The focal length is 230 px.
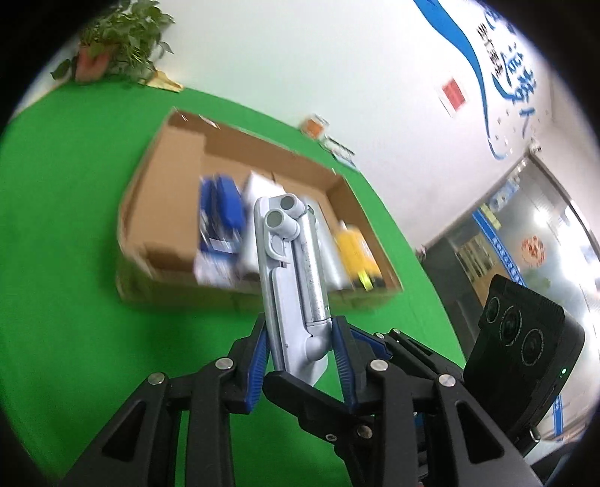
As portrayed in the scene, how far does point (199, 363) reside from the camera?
21.4 centimetres

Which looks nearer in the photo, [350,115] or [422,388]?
[422,388]

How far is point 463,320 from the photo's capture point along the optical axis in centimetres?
198.0

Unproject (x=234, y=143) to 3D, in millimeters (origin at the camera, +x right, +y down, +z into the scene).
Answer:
(-140, -237, 423)

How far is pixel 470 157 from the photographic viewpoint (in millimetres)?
1324

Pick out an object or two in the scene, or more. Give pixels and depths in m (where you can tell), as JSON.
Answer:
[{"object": "white folded stand", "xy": [290, 276], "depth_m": 0.116}, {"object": "green cloth", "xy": [68, 224]}]

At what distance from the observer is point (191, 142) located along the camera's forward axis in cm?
31.5

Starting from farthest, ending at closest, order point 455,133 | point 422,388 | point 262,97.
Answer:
point 455,133 → point 262,97 → point 422,388

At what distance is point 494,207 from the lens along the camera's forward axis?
1745mm

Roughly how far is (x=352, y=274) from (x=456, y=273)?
7.959ft

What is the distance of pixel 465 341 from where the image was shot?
6.255 ft

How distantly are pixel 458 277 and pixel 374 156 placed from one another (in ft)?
5.84

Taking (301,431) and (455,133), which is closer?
(301,431)

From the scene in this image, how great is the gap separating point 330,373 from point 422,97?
1.33 m

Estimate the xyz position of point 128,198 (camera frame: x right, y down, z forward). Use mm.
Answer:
(-185, -63, 188)

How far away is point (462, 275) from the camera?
2.06 m

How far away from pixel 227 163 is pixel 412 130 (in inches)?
45.41

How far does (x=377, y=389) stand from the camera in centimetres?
7.2
